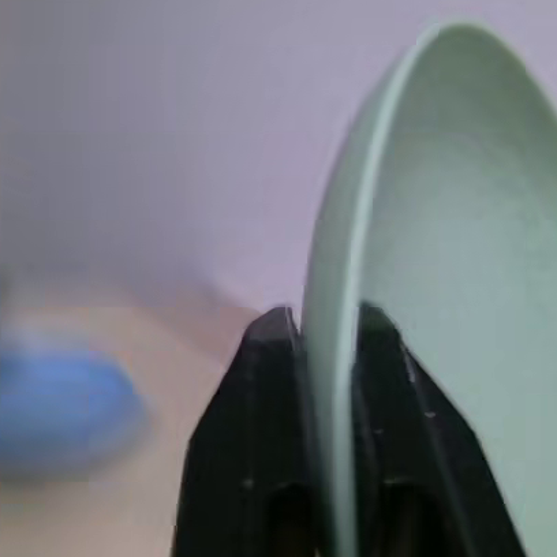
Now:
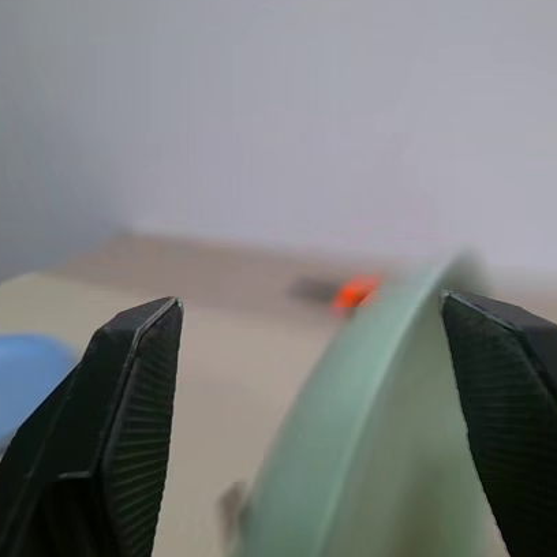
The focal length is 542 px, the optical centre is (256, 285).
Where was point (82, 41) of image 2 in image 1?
[237, 106]
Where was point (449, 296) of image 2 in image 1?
on the gripper
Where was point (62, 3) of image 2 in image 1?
[230, 69]
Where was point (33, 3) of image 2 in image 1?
[205, 62]
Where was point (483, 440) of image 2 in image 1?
on the gripper
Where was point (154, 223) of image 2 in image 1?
[246, 285]
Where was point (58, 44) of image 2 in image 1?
[214, 102]
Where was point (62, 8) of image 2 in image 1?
[228, 74]
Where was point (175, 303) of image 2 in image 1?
on the gripper
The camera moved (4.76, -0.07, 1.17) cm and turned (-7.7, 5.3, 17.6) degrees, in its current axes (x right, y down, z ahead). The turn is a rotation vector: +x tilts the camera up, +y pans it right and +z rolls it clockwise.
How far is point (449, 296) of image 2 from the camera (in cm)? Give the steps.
Same point in image 1: it moves with the camera, so can't triangulate
Estimated depth ≈ 9.9 cm
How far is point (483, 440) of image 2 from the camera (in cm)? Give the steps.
Same point in image 1: it moves with the camera, so can't triangulate
Estimated depth ≈ 8.3 cm
